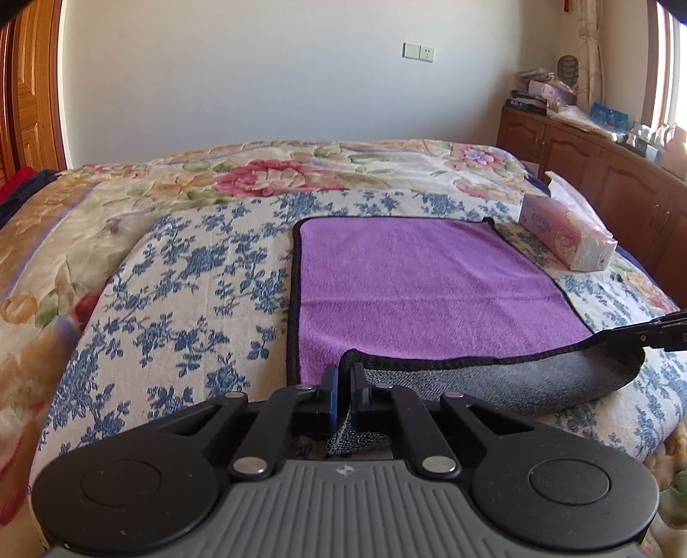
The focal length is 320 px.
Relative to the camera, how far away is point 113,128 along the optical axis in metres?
1.167

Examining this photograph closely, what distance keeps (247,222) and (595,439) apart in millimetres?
446

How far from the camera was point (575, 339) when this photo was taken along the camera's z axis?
0.801 feet

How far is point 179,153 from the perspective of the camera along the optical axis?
75.5 cm

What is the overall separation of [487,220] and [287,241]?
0.308 m

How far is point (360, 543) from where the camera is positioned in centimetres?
4.0

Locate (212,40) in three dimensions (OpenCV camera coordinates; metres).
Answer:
(-0.642, -1.222, 1.050)

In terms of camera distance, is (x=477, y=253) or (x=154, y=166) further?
(x=154, y=166)

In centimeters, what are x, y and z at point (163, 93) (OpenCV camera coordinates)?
(-90.9, -101.1, 114.6)

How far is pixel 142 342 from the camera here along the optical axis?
0.711 feet

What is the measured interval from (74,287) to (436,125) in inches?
70.45

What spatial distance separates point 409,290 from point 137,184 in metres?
0.648

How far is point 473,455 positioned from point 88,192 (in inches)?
30.63

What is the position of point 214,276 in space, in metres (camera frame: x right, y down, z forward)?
(-0.131, -0.021, 0.298)

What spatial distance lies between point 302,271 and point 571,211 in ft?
1.326

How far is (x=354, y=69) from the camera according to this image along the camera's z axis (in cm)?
130.2

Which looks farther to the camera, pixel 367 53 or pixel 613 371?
pixel 367 53

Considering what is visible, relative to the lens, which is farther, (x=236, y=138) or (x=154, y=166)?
(x=236, y=138)

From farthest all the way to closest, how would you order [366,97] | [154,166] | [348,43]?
[366,97] → [348,43] → [154,166]

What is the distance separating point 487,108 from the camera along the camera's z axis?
151.5cm

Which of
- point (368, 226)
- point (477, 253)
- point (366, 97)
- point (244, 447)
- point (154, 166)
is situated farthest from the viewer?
point (366, 97)

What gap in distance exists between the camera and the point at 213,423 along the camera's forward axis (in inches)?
2.92

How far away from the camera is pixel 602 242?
340mm
